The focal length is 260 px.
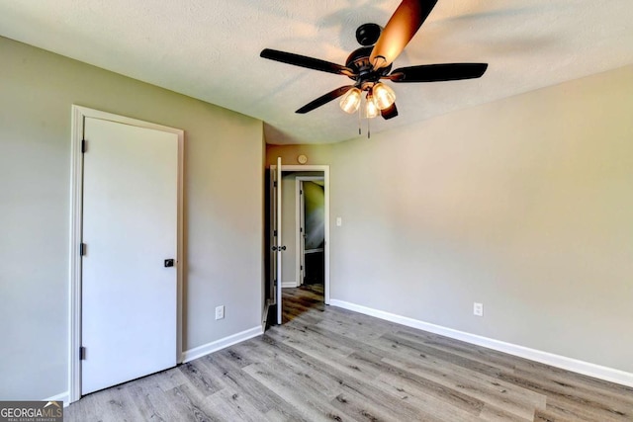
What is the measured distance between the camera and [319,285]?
495 cm

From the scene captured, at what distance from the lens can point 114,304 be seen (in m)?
1.95

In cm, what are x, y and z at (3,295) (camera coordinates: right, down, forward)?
(-190, 51, 159)

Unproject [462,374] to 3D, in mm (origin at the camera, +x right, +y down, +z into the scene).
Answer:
(1199, 1341, 2145)

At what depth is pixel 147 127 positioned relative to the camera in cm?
213

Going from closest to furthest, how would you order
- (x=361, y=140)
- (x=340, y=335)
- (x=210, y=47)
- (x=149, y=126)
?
(x=210, y=47) → (x=149, y=126) → (x=340, y=335) → (x=361, y=140)

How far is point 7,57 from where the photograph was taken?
1.62 m

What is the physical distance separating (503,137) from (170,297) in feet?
10.9

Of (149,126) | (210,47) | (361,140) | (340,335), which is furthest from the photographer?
(361,140)

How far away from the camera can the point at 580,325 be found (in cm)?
211

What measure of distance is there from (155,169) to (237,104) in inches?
38.7

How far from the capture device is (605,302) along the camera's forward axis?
2021mm

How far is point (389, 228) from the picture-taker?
129 inches

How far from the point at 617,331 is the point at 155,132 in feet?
12.9

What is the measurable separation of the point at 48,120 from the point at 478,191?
354cm

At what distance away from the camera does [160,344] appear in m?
2.15

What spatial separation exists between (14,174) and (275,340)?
2.43 m

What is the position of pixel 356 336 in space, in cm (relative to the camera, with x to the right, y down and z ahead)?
(43, 136, 283)

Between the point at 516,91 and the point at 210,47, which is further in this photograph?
the point at 516,91

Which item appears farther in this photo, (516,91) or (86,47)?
(516,91)

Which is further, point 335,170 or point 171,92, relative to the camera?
point 335,170

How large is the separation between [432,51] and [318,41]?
29.9 inches

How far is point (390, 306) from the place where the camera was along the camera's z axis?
10.7 ft
